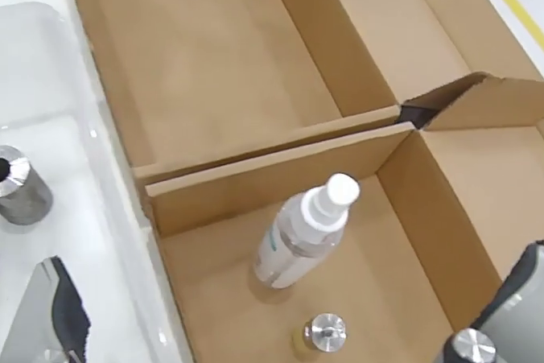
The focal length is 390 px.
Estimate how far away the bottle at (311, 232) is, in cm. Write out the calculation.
Real size ≈ 3.8 cm
Opposite edges: (278, 212), (334, 247)
Size in pixels = √((334 - 278)² + (247 - 212)²) = 66 px
Depth = focal length × real size / size in pixels = 390 × 3.8 / 66 = 22.5 cm
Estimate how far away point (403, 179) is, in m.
0.324
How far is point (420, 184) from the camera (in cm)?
30.9
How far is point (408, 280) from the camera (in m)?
0.324
